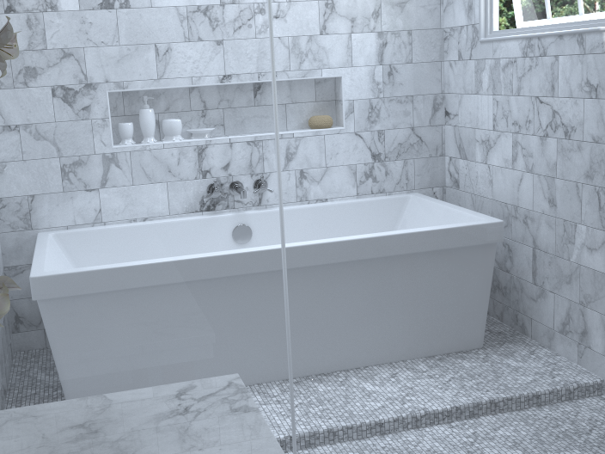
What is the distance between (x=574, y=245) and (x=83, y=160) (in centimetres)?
325

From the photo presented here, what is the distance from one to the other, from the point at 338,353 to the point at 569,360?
1279 millimetres

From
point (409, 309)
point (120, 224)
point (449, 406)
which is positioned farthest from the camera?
point (120, 224)

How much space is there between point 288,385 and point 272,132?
76.0 inches

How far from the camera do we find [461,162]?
527 cm

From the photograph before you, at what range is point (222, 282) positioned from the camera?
4.40m

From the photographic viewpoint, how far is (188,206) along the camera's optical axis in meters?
5.22

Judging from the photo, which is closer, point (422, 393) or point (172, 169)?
point (422, 393)

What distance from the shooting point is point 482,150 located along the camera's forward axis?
5.12 m

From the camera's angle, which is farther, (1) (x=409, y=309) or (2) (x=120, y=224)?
(2) (x=120, y=224)

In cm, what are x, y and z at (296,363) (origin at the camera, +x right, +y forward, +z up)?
(-3, 428, -76)

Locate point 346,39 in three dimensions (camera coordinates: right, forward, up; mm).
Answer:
(318, 5527, 1351)

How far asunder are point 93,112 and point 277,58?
1369mm

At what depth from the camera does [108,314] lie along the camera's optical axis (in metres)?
4.41

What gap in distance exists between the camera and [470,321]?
4.44 metres

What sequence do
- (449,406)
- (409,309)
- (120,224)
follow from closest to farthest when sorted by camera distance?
(449,406) → (409,309) → (120,224)

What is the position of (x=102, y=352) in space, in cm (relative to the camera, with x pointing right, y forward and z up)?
(-116, 436, -73)

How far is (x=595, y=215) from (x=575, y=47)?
1.09m

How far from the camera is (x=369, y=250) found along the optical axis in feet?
14.5

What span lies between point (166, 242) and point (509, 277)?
2.23m

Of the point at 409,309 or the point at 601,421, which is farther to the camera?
the point at 409,309

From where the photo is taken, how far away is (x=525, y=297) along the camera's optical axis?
4619mm

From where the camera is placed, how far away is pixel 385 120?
5.43 meters
